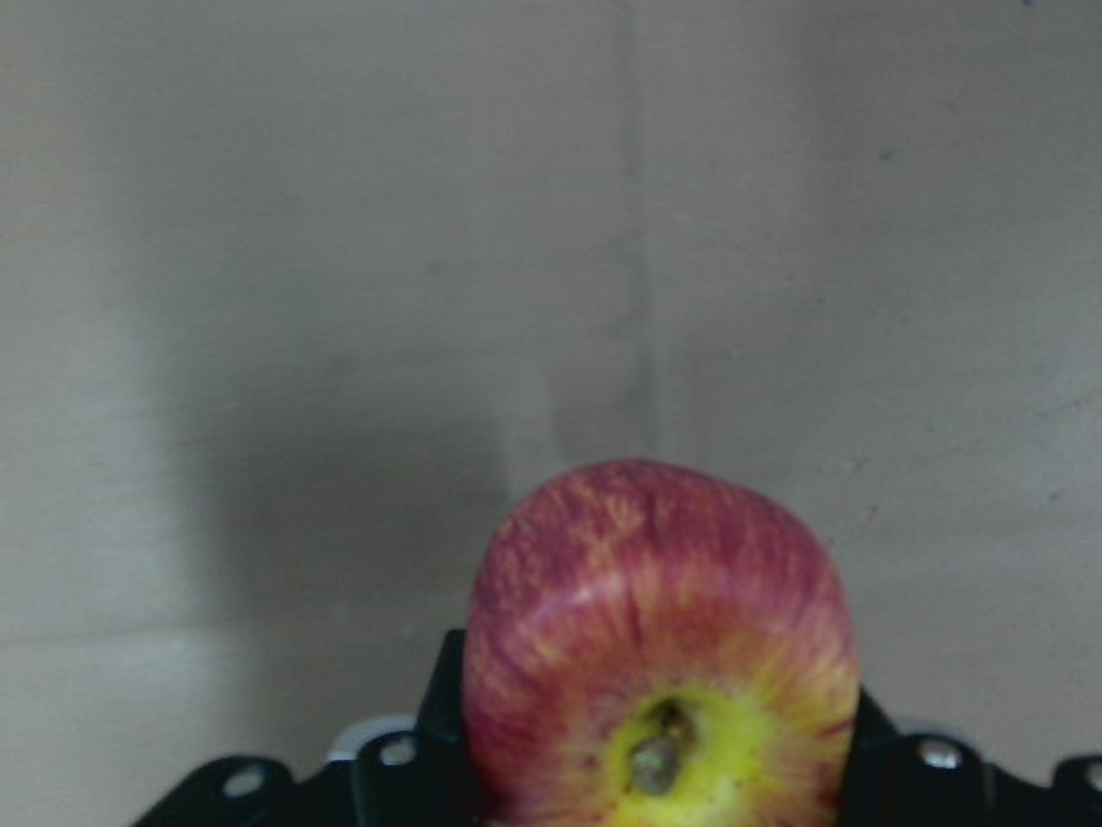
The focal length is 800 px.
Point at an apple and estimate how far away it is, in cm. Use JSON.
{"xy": [660, 655], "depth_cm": 11.2}
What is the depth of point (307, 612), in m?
0.200
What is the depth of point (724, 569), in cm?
11.5
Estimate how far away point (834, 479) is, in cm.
20.0
